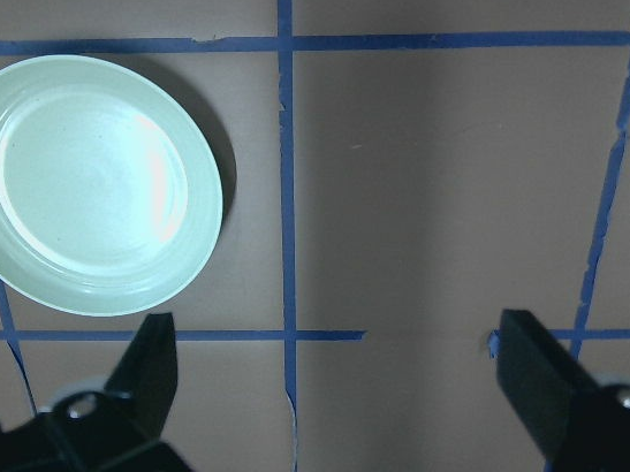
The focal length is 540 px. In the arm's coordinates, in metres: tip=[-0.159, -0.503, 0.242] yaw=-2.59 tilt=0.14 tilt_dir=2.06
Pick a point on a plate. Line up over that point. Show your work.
Plate: pixel (84, 184)
Spot straight below the gripper: (322, 135)
Error right in the picture ≈ -0.176 m
Error up in the picture ≈ -0.035 m
Picture right, in the arm's axes = (cos(yaw), sin(yaw)) = (cos(-2.59), sin(-2.59)) = (-0.852, -0.524)
Picture up, in the arm's axes = (-sin(yaw), cos(yaw)) = (0.524, -0.852)
Move = error right * picture right + error up * picture up = -0.176 * (-0.852, -0.524) + (-0.035) * (0.524, -0.852) = (0.132, 0.122) m
New position = tip + move = (-0.159, -0.503) + (0.132, 0.122) = (-0.027, -0.381) m
Distance to move = sqrt(0.132^2 + 0.122^2) = 0.180 m
Lined up before moving (within 0.02 m)? 0.180 >= 0.02, so no
